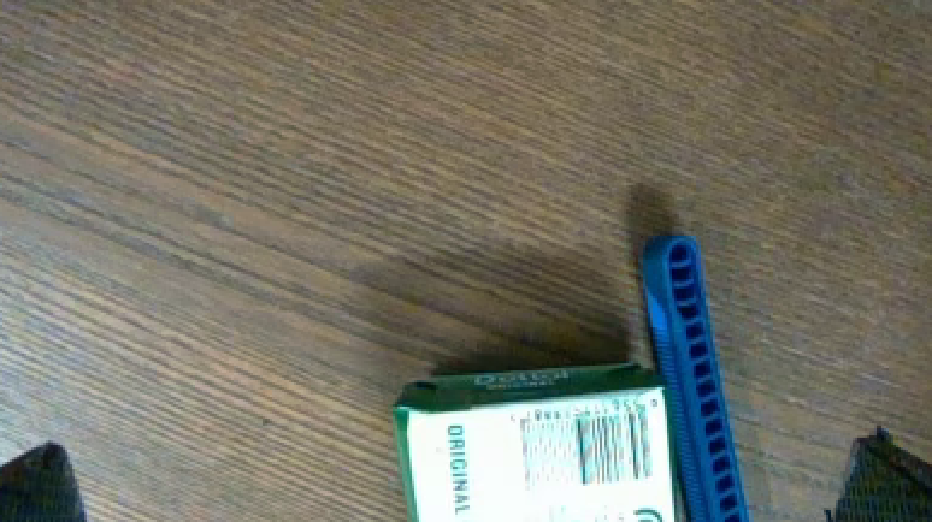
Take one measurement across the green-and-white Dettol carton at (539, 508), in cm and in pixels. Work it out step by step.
True size: about 5.2 cm
Edges: (412, 517), (674, 500)
Size in the image = sqrt((674 - 412)^2 + (517 - 500)^2) = 263 px
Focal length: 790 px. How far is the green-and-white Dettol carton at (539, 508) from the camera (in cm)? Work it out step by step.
Distance from the camera = focal length * true size / size in the image = 790 * 5.2 / 263 = 15.6 cm
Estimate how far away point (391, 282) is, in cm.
18.3
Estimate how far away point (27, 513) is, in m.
0.083
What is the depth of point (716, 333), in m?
0.183
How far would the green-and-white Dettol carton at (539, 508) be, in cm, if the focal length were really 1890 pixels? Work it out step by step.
Distance from the camera = focal length * true size / size in the image = 1890 * 5.2 / 263 = 37.4 cm
